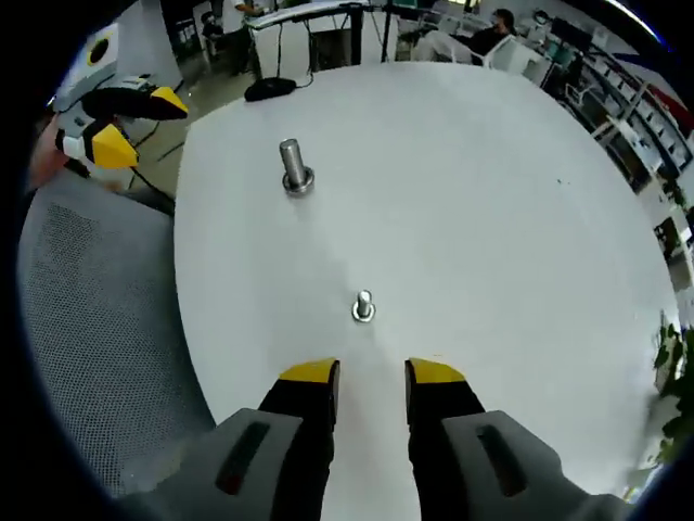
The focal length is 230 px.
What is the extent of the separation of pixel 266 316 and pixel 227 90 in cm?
293.4

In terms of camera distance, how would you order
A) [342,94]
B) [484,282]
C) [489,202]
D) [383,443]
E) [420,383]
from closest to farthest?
[420,383], [383,443], [484,282], [489,202], [342,94]

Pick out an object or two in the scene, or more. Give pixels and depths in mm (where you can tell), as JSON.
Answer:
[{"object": "stud", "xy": [293, 165], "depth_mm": 210}, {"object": "small bolt", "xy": [363, 307], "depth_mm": 197}, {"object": "grey mesh chair", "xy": [98, 327]}]

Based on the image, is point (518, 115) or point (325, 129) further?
point (518, 115)

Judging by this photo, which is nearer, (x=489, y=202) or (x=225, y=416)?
(x=225, y=416)

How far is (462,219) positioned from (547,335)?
17.1 cm

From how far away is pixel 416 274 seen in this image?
21.5 cm

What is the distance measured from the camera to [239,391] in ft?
0.547

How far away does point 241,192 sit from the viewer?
0.255 m

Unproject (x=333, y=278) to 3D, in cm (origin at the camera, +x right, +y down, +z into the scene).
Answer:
(-2.7, 1.7, 21.2)

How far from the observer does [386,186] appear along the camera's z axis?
25.6 centimetres

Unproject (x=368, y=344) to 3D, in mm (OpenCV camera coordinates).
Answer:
(5, 74, 189)

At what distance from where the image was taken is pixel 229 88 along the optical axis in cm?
177.0

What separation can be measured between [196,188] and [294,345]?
27.1 centimetres

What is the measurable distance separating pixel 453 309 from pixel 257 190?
260 millimetres

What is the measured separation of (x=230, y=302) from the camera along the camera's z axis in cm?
20.1

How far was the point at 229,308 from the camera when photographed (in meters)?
0.198

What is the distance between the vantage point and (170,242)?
24.0 cm
